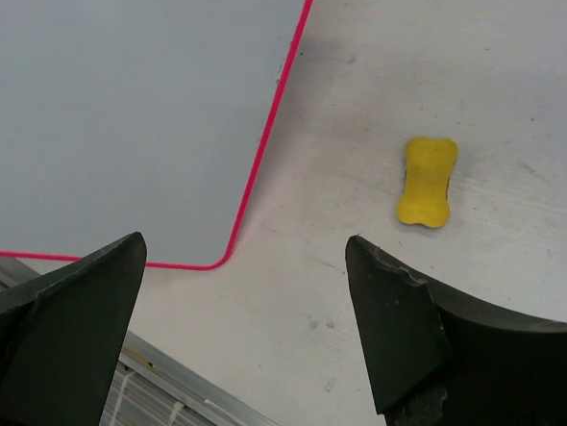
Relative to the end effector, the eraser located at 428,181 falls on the right.
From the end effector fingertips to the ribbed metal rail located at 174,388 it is 319 millimetres.
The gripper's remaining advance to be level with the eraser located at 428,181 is 122 millimetres.
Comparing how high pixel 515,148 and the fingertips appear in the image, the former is higher.
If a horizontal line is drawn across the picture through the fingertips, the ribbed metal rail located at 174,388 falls below it.
